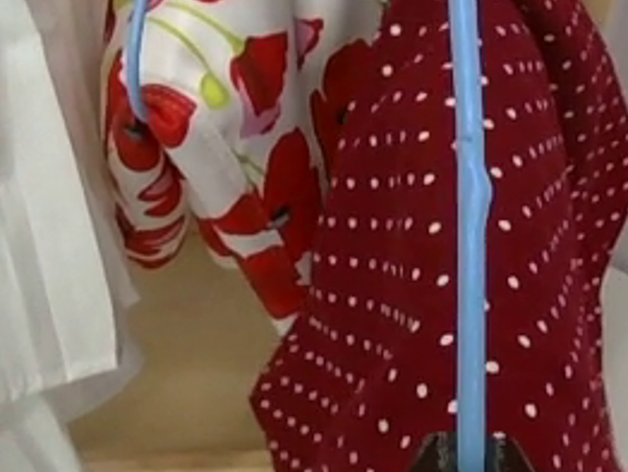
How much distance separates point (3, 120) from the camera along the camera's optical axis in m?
0.31

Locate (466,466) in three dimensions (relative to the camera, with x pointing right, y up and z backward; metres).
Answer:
(0.018, -0.026, -0.107)

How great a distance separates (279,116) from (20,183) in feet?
0.28

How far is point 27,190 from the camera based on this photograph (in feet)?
1.05

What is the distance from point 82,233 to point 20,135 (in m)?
0.04

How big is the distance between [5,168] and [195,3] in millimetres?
81

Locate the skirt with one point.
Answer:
(382, 281)

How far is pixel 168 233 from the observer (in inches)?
15.10

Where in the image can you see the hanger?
[463,101]

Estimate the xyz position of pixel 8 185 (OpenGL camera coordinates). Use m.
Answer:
(-0.093, 0.015, -0.316)

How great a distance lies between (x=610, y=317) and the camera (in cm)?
63.1

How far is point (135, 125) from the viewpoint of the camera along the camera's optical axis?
321 millimetres

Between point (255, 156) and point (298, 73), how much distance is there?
3.9 cm

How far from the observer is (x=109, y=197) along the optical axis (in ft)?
1.13

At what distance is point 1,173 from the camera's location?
12.32 inches

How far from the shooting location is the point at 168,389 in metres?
0.59
